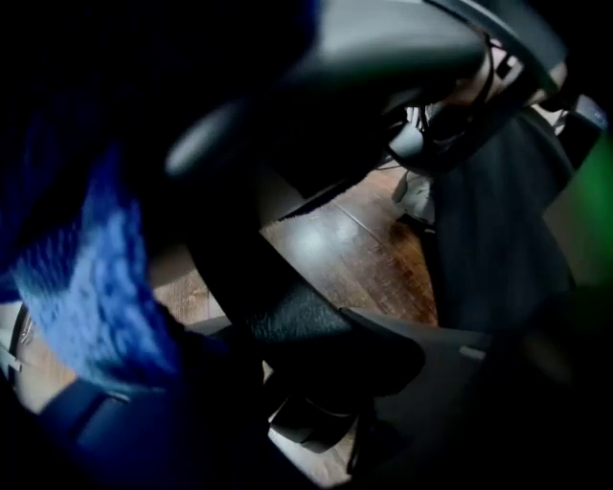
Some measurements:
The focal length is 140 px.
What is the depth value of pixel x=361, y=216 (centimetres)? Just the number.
23.7
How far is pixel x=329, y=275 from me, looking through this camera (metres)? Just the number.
0.160
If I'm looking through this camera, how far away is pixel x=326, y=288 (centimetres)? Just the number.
14.9
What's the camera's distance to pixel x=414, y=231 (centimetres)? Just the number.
20.8
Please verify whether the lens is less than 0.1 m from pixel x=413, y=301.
No
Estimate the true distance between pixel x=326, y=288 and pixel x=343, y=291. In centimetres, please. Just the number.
1.8
